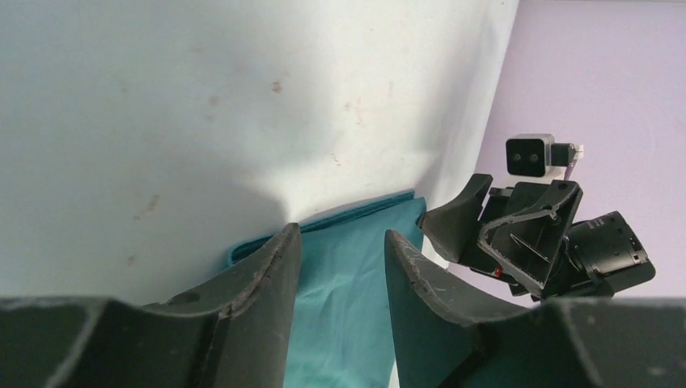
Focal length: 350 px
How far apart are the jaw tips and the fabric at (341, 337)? 11.3cm
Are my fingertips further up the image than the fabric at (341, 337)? yes
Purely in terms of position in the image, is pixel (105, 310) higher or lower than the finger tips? lower
